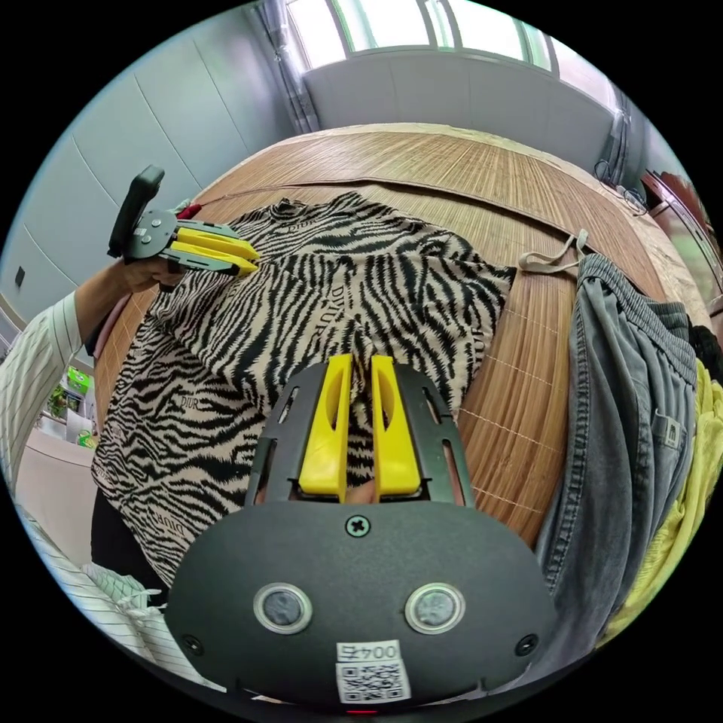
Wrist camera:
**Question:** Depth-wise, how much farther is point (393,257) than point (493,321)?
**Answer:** 41 millimetres

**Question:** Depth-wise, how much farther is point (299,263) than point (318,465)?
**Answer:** 162 millimetres

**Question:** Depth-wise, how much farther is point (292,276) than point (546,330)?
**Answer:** 58 millimetres

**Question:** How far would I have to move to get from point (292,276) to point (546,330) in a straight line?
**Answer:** 279 millimetres

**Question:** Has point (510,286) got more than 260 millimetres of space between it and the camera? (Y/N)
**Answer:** N

